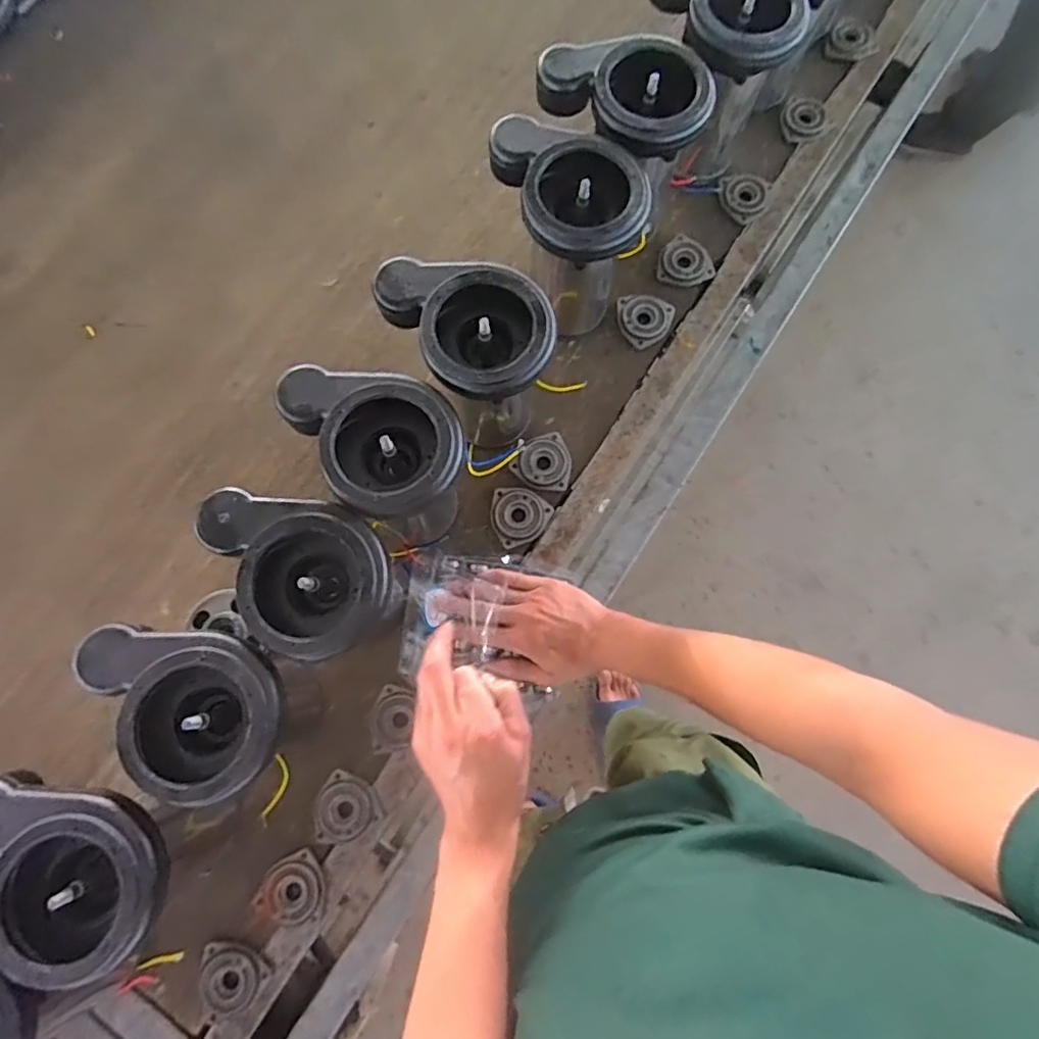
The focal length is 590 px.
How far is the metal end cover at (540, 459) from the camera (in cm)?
67.1
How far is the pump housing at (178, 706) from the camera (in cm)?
46.9
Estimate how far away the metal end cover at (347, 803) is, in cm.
59.6
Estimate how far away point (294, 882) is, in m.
0.59
